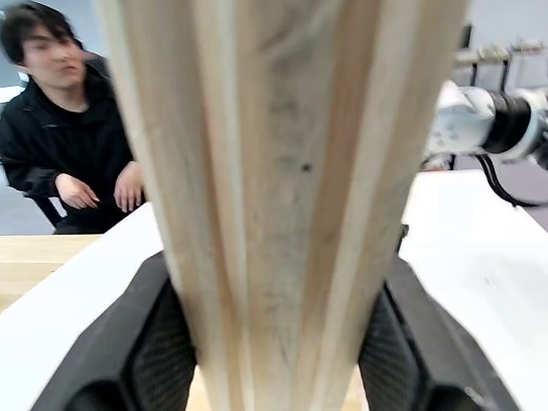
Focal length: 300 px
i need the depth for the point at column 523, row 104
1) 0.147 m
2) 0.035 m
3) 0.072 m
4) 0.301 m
4)
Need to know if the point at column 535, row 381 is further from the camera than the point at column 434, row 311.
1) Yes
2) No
1)
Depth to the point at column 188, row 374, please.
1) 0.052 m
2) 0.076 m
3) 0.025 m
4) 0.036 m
2)
